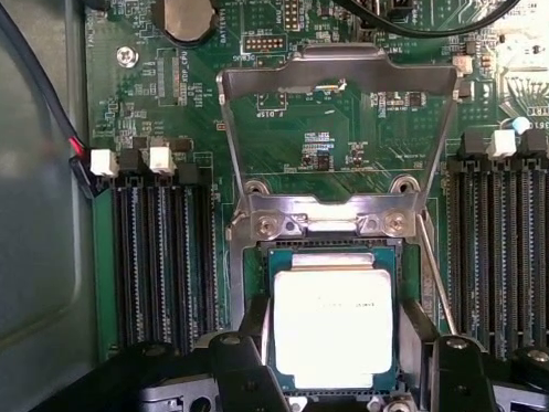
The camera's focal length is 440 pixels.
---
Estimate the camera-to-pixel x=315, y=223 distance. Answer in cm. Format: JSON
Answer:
{"estimate_cm": 15.8}
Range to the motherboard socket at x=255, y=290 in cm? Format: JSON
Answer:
{"estimate_cm": 16.7}
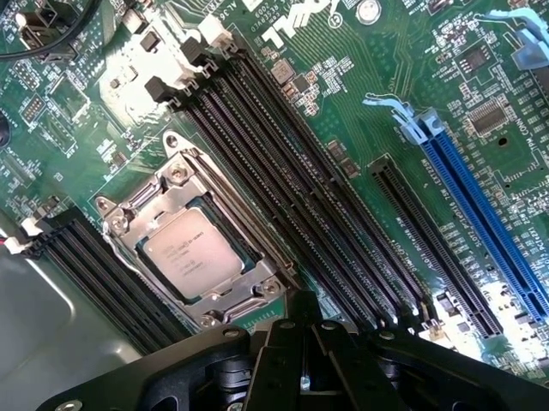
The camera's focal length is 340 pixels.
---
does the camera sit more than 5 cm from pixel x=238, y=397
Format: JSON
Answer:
{"estimate": true}
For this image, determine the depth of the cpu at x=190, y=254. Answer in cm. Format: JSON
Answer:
{"estimate_cm": 16.5}
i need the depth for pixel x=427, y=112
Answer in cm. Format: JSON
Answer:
{"estimate_cm": 11.8}
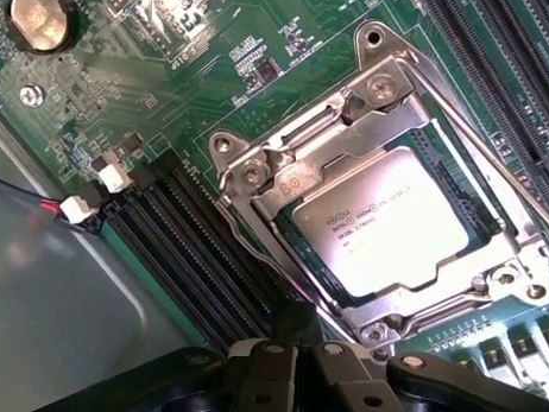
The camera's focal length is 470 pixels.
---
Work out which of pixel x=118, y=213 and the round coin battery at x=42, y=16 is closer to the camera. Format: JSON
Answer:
{"estimate": "round coin battery at x=42, y=16"}
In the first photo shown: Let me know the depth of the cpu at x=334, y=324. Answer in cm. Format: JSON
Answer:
{"estimate_cm": 15.1}
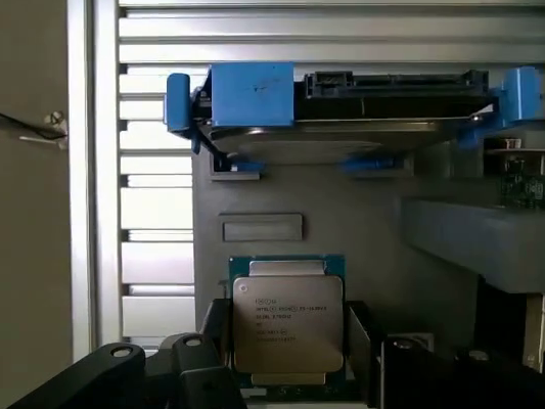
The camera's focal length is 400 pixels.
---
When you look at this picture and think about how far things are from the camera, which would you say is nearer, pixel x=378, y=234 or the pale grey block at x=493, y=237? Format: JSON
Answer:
{"estimate": "pale grey block at x=493, y=237"}
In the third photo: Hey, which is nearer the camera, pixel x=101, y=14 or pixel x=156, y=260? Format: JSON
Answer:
{"estimate": "pixel x=101, y=14"}
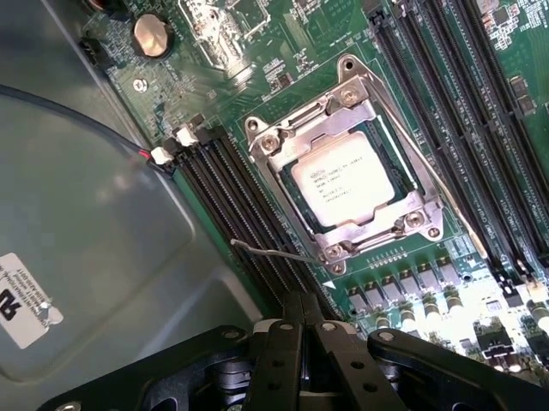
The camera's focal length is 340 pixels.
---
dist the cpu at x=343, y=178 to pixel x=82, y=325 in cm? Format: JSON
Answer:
{"estimate_cm": 13.2}
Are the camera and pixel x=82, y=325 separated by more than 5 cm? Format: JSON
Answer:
{"estimate": true}
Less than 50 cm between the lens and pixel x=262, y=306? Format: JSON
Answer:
{"estimate": true}
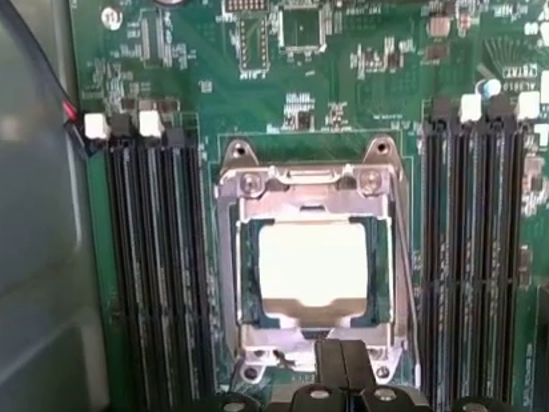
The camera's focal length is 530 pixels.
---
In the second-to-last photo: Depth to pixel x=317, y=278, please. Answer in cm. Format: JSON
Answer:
{"estimate_cm": 20.7}
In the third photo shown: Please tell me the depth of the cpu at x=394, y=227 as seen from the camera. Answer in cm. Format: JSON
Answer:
{"estimate_cm": 14.5}
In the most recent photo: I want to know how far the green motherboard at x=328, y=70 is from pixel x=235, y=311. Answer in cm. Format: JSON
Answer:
{"estimate_cm": 10.5}
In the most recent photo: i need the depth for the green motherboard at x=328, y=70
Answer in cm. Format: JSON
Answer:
{"estimate_cm": 20.2}
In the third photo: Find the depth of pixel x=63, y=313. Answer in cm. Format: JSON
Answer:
{"estimate_cm": 15.2}
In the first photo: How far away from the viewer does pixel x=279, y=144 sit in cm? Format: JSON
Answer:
{"estimate_cm": 16.4}
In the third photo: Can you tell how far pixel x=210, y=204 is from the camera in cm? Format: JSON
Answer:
{"estimate_cm": 16.2}
